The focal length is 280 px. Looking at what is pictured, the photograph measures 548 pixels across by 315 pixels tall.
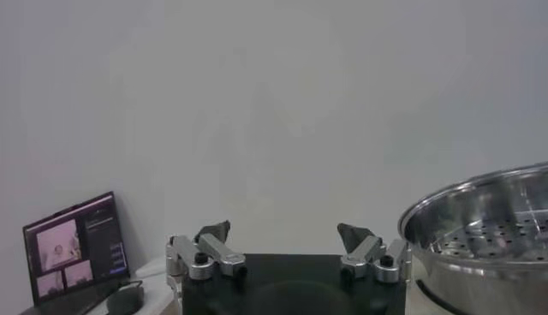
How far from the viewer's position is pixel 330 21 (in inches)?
25.95

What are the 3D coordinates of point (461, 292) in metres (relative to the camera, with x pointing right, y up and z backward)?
(0.200, -0.143, -0.299)

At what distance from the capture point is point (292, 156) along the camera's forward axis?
27.96 inches

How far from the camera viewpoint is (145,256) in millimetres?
821

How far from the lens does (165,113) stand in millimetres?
773

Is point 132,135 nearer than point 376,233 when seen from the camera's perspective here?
No

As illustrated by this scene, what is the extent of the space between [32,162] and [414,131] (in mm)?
1110

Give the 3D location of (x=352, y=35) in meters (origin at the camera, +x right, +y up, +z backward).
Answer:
(0.179, 0.286, -0.652)

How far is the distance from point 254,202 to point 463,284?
515mm

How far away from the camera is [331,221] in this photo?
0.702 m

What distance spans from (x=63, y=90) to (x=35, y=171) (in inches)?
10.90

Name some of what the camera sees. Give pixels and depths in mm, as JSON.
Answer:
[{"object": "steamer", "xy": [488, 214], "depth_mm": 458}]

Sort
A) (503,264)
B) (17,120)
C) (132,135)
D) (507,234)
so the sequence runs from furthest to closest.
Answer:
(17,120) > (132,135) > (507,234) > (503,264)

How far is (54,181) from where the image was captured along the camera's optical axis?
2.835ft

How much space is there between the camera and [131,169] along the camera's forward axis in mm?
809

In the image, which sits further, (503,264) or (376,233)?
(376,233)

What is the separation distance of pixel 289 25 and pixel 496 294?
2.094ft

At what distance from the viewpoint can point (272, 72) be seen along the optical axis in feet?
2.300
